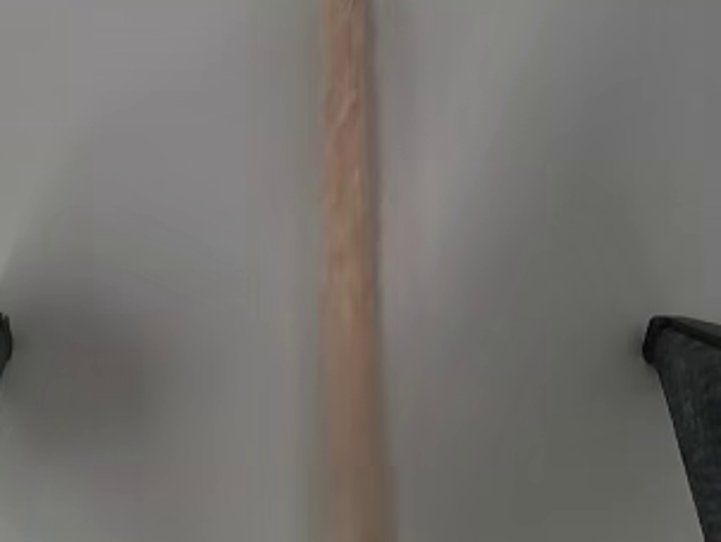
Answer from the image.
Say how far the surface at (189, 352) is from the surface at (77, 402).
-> 1.4 cm.
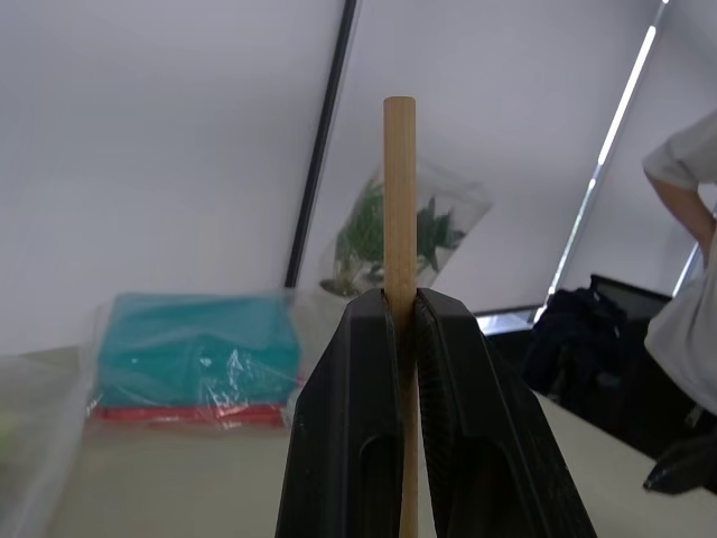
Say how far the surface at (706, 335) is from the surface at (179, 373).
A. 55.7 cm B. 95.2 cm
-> B.
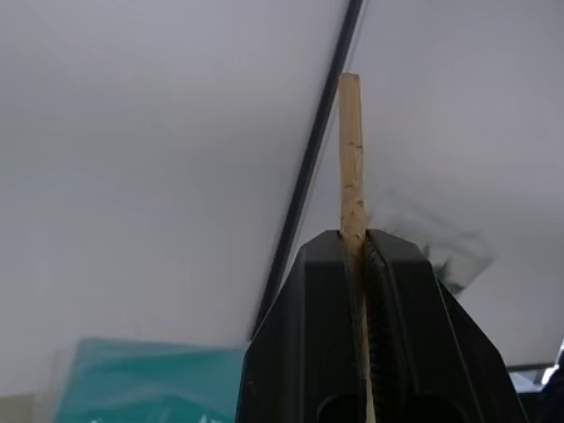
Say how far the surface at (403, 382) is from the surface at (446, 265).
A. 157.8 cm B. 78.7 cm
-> B.
